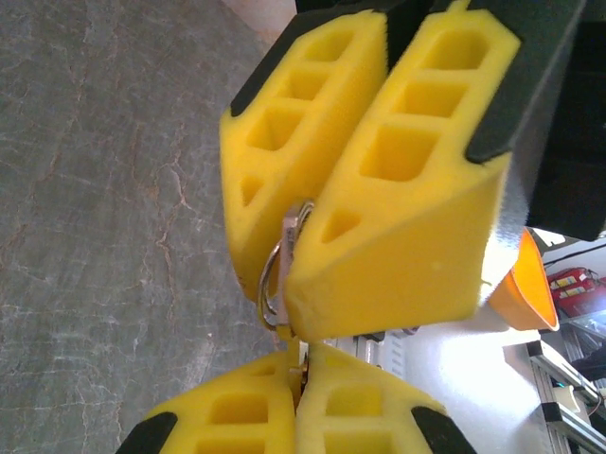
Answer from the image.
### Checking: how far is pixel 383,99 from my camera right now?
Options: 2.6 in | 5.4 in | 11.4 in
2.6 in

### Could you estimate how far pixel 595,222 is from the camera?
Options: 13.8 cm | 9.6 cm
9.6 cm

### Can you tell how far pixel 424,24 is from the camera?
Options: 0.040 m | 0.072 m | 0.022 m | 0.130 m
0.072 m

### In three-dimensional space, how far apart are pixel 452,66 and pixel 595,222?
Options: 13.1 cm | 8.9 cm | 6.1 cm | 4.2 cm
6.1 cm

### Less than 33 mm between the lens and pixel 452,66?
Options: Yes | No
No

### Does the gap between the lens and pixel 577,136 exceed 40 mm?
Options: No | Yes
Yes

